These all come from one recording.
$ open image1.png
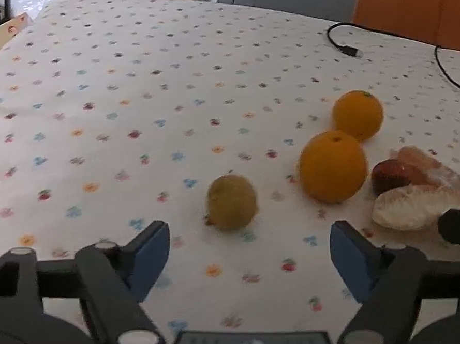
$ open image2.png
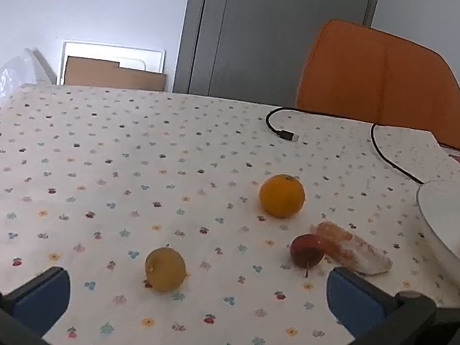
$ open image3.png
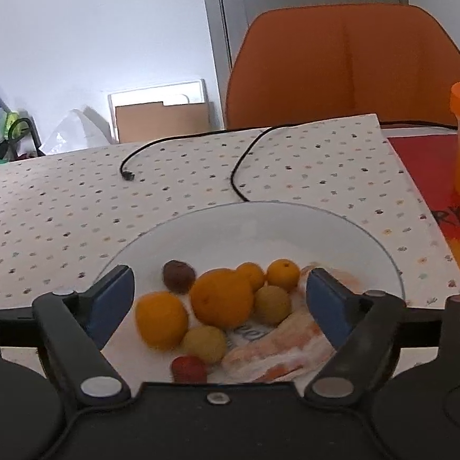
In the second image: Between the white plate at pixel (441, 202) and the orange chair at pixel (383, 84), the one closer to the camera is the white plate.
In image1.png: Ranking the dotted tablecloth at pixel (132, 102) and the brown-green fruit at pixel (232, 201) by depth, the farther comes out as the dotted tablecloth.
